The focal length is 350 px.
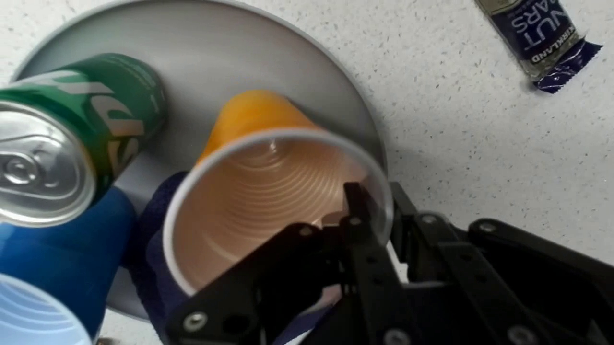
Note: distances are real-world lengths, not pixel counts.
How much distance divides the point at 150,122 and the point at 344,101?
0.125 meters

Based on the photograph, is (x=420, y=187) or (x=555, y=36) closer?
(x=555, y=36)

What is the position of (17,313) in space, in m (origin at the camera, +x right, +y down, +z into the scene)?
(-0.157, 0.075, 0.189)

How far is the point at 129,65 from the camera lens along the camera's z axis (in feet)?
0.675

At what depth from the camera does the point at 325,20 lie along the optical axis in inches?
8.84

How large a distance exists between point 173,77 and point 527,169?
280mm

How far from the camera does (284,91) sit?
0.788 ft

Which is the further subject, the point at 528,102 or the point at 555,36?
the point at 528,102

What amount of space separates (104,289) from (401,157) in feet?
0.697

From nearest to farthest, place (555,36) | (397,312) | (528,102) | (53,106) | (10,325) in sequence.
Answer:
(397,312)
(53,106)
(10,325)
(555,36)
(528,102)

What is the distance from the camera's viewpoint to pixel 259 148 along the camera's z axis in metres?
0.230

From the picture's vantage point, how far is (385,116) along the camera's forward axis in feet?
0.843

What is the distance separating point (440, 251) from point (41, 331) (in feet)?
0.694

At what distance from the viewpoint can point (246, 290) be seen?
9.4 cm

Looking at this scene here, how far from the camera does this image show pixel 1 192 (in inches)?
5.62

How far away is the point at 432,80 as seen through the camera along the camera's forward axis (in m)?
0.249

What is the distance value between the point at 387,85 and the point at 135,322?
11.79 inches

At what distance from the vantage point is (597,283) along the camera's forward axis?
3.74 inches

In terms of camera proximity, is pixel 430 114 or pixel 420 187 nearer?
pixel 430 114

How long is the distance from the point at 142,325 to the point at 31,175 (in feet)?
0.760

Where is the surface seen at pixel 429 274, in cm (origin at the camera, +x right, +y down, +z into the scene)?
(3.6, 3.1, 10.6)

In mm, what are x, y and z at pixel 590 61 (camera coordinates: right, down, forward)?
(202, -80, 254)

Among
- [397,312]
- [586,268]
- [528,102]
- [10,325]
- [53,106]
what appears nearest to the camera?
[397,312]
